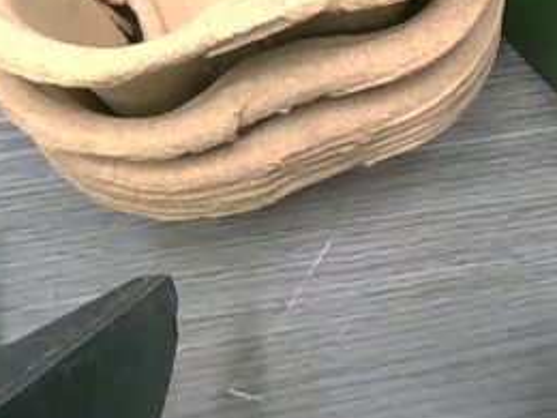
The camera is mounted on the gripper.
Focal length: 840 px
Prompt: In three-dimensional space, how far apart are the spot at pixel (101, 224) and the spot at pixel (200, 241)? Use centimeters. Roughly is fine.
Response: My estimate is 3 centimeters.

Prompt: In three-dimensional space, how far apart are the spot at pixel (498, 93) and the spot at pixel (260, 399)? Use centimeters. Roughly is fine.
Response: My estimate is 10 centimeters.

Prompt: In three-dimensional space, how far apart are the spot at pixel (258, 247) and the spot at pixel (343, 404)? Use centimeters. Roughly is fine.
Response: My estimate is 5 centimeters.

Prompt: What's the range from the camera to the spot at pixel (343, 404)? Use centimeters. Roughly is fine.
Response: Around 19 centimeters.

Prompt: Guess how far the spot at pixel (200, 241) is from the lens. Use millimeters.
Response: Estimated at 218 millimeters.

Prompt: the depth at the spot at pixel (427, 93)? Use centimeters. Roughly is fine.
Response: Close to 16 centimeters.

